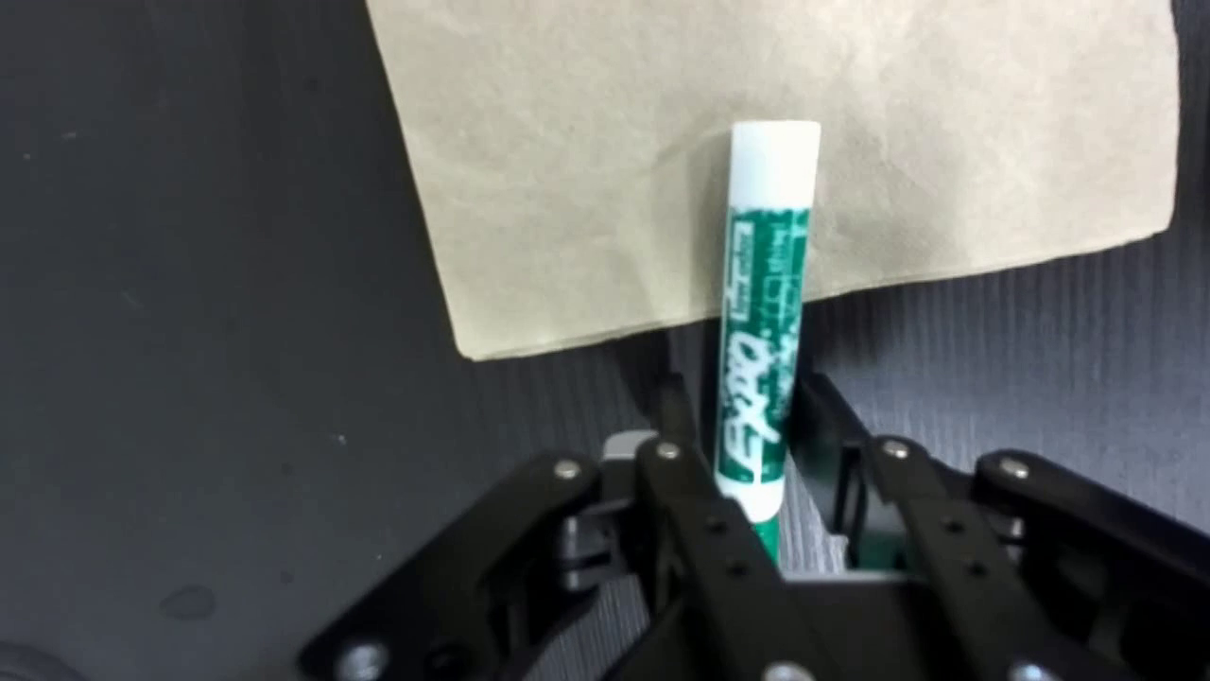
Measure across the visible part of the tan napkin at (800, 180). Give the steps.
True size ≈ 16.5 cm
Edges: (415, 180), (1174, 180)
Size in the image = 1174 − 415 = 759 px
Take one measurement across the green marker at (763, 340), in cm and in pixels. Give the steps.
True size ≈ 1.7 cm
Edges: (720, 336), (798, 344)
Size in the image = √((798 − 720)² + (344 − 336)²) = 78 px
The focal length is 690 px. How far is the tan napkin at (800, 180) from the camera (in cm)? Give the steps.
Distance = focal length × true size / size in the image = 690 × 16.5 / 759 = 15.0 cm
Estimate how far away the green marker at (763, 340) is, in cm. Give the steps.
Distance = focal length × true size / size in the image = 690 × 1.7 / 78 = 15.0 cm
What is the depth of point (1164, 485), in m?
0.167
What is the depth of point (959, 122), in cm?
14.8
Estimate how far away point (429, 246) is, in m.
0.168
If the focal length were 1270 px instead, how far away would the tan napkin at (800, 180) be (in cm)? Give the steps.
Distance = focal length × true size / size in the image = 1270 × 16.5 / 759 = 27.6 cm
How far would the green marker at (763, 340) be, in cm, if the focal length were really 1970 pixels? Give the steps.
Distance = focal length × true size / size in the image = 1970 × 1.7 / 78 = 42.9 cm
